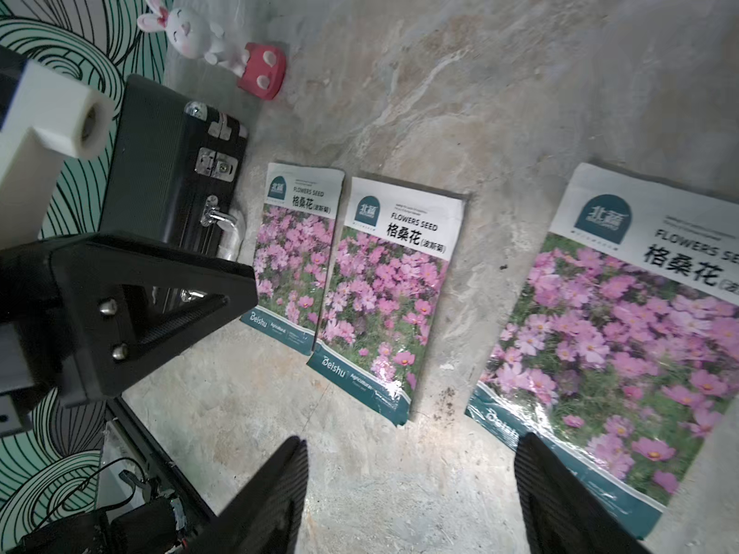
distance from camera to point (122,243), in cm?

The camera is 16.7 centimeters from point (122,243).

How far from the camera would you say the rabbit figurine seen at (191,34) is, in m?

Roughly 0.327 meters.

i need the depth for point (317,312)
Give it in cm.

Estimated at 30.6 centimeters.

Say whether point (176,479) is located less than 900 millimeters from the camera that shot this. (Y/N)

Y.

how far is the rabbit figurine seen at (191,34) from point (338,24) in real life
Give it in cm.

I get 14.6 centimeters.

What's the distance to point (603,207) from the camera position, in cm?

The camera is 16.9 centimeters from point (603,207).

